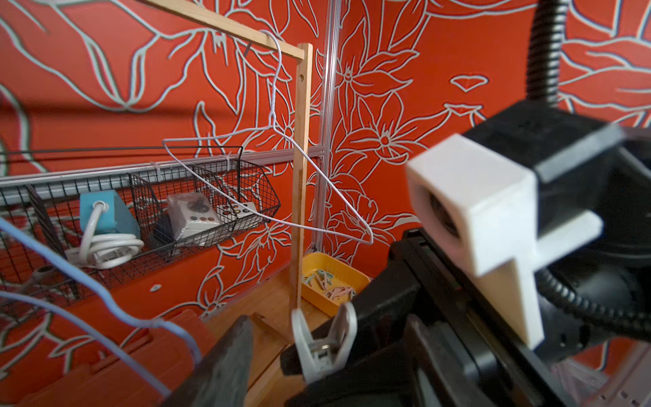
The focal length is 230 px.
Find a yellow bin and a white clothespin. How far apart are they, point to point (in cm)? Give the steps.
Yellow bin: at (349, 277), depth ~ 76.4 cm
White clothespin: at (324, 353), depth ~ 10.8 cm
Gap across the image ~ 19.6 cm
Depth gap = 76.4 - 10.8 = 65.6 cm
Straight-line distance = sqrt(gap across the image**2 + depth gap**2) = sqrt(19.6**2 + 65.6**2) = 68.5 cm
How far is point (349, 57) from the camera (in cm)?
77.3
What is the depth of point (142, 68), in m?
0.400
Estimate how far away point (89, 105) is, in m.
0.359
